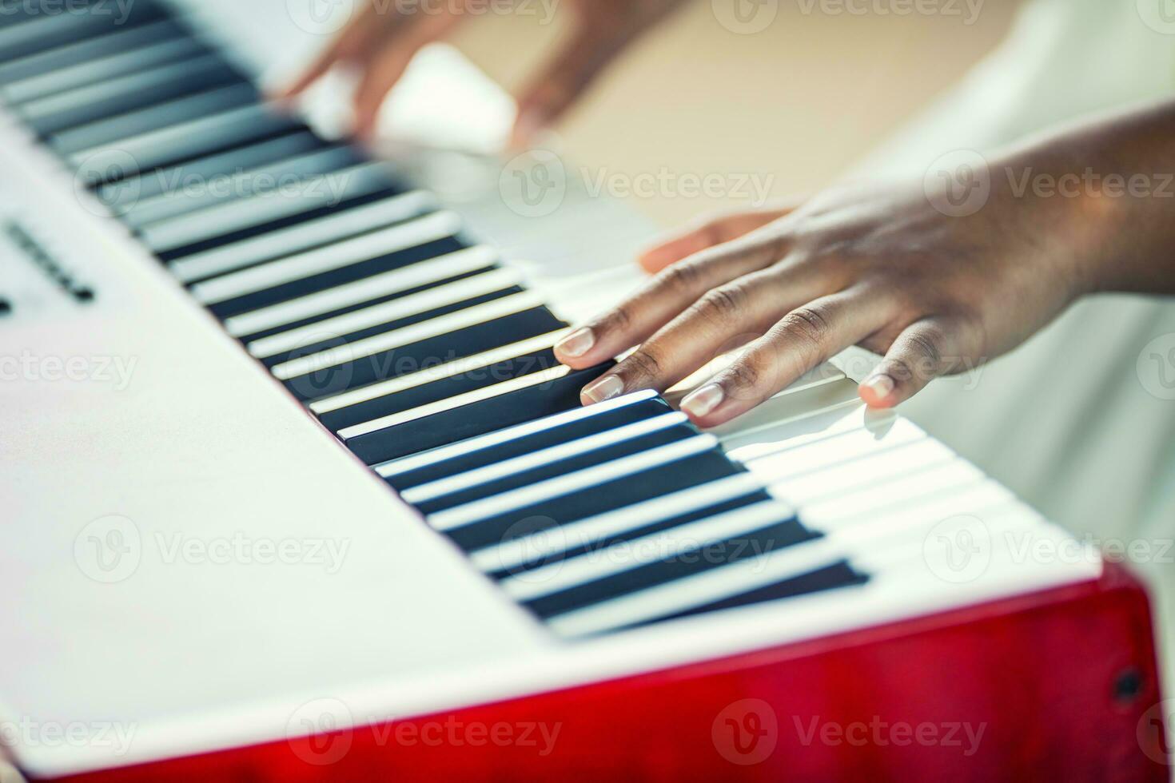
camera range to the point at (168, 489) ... 61 centimetres
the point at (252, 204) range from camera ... 86 centimetres
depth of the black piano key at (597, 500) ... 59 centimetres
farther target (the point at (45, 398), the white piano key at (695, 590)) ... the point at (45, 398)
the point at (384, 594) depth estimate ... 54 centimetres
